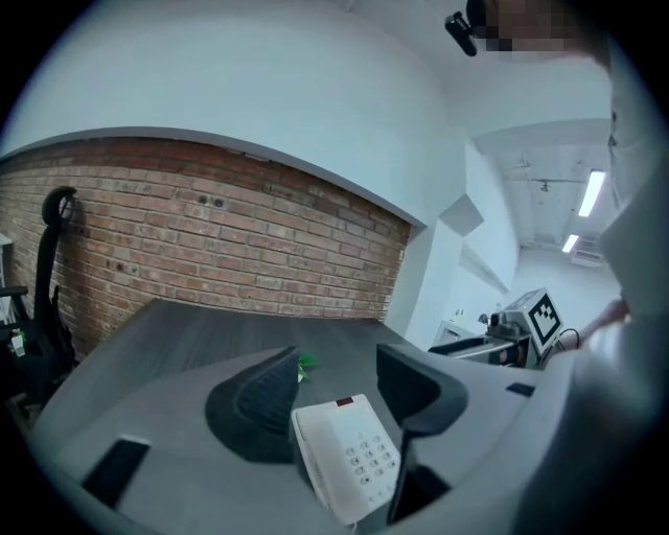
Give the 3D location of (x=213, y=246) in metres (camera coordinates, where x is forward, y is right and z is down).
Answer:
(0.547, -0.493, -0.095)

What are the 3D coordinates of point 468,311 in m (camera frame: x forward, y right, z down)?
(1.749, 1.850, 0.591)

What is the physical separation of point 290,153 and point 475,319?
306.7 centimetres

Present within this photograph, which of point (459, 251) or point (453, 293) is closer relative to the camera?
point (459, 251)

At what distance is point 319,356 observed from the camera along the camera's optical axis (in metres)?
0.491

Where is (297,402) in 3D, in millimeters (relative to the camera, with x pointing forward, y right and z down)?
(295, -86, 310)

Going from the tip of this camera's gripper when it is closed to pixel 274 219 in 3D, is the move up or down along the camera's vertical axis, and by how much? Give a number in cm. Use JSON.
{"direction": "up", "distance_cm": 26.5}

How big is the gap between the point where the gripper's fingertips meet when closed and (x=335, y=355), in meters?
0.483

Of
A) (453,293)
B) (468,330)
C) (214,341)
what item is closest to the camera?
(214,341)

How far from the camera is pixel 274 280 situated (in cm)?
68.2

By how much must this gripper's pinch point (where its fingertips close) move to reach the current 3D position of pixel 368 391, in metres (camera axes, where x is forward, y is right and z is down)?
(0.268, 0.088, 0.296)

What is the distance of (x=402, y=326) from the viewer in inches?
35.25

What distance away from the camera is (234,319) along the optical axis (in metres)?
0.556

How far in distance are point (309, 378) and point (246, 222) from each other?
61.6cm

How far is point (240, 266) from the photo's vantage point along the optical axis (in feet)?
1.999

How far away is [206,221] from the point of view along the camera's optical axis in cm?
51.6

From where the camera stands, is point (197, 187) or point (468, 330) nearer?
point (197, 187)

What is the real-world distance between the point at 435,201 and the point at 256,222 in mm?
983

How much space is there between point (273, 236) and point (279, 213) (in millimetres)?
103

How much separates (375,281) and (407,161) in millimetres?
708

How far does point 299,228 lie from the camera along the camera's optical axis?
686 millimetres

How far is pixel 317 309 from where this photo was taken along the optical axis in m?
0.801

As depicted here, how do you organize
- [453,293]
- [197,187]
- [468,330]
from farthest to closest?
[453,293], [468,330], [197,187]

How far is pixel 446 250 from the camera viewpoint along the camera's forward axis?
2.918ft

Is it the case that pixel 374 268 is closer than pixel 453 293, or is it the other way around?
pixel 374 268

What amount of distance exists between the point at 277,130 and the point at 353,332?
0.914 m

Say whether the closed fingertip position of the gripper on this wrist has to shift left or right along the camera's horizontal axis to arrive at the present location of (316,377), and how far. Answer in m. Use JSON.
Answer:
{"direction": "left", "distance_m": 0.060}
